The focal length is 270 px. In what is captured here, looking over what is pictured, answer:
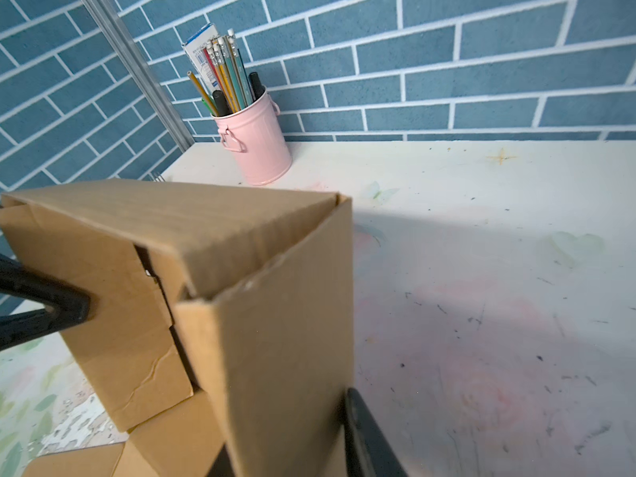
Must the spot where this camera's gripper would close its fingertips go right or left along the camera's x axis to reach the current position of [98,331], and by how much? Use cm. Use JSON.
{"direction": "left", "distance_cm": 12.6}

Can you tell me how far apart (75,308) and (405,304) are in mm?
250

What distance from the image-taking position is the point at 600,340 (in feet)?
0.68

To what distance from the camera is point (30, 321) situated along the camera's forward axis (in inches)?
5.06

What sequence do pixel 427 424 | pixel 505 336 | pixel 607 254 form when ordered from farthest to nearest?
1. pixel 607 254
2. pixel 505 336
3. pixel 427 424

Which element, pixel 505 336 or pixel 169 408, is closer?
pixel 169 408

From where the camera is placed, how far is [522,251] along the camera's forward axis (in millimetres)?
266

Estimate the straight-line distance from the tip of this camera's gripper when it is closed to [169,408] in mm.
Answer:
151

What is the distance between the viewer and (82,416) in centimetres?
27.2

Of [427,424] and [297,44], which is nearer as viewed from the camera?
[427,424]

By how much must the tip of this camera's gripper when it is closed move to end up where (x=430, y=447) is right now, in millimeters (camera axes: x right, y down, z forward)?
(85, 83, 96)

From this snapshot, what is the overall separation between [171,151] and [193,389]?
26.48 inches

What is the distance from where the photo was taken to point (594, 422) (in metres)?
0.18

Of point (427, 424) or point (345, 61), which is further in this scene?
point (345, 61)

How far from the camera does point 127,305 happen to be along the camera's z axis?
6.26 inches

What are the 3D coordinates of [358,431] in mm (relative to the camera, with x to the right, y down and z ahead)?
(11, 49, 72)

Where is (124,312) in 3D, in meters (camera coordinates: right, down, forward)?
(-0.121, 0.044, 0.158)

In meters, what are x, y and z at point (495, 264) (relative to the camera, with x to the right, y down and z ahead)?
(0.166, 0.024, 0.264)

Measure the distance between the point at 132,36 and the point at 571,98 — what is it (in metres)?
0.76

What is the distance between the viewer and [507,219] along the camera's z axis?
294 mm

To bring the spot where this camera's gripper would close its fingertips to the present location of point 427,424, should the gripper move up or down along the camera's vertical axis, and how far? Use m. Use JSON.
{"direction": "down", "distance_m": 0.073}

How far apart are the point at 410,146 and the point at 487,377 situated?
307mm

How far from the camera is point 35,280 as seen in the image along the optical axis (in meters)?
0.13

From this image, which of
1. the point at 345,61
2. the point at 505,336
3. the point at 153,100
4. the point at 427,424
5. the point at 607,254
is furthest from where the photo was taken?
the point at 153,100

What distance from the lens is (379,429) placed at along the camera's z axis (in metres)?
0.07

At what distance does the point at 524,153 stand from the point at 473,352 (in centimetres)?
25.2

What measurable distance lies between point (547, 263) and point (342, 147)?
1.046 feet
